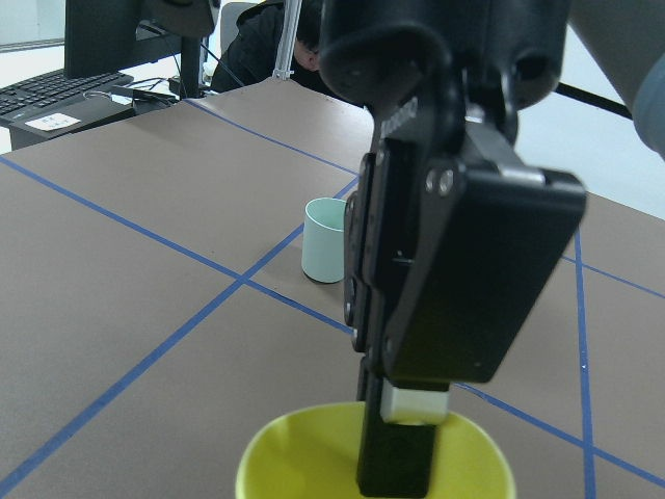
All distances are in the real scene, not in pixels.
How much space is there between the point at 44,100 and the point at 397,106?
107.7cm

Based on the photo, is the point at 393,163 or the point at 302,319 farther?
the point at 302,319

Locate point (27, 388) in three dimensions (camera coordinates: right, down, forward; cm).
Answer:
(-24.4, 10.9, 38.4)

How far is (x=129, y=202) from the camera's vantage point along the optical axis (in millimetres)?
637

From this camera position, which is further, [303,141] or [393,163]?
[303,141]

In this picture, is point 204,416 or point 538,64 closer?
point 538,64

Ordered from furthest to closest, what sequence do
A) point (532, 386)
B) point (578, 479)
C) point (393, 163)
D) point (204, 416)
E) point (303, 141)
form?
point (303, 141), point (532, 386), point (578, 479), point (204, 416), point (393, 163)

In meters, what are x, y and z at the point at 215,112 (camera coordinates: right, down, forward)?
(-0.235, -0.279, 0.971)

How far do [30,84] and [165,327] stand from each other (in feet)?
2.870

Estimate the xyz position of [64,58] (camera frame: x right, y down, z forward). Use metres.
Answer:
(-0.451, -0.325, 0.810)

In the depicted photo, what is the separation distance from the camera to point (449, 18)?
0.425 ft

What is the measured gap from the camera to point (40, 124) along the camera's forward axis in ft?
2.747

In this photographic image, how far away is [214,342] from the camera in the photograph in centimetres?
47.1

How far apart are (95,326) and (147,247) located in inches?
5.40

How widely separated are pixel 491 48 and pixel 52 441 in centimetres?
38.7

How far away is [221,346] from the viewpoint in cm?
46.8

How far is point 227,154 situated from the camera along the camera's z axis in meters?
0.826

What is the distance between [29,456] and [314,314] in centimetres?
28.9

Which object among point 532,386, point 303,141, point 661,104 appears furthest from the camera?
point 303,141

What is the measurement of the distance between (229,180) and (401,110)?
2.068 ft

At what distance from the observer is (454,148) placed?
0.121 m

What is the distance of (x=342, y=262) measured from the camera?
0.567m

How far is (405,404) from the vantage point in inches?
5.74
